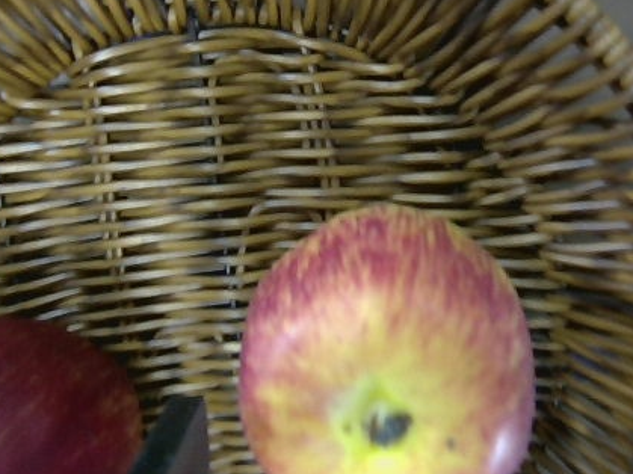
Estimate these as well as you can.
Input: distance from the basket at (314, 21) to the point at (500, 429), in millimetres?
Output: Straight line: 117 millimetres.
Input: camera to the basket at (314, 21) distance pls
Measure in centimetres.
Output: 19.5 centimetres from the camera.
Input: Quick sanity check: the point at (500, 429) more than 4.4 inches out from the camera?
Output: yes
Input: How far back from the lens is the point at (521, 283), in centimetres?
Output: I'd say 21.2 centimetres.
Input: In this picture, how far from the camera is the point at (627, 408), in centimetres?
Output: That's 20.2 centimetres.
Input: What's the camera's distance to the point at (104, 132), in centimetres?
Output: About 21.1 centimetres.
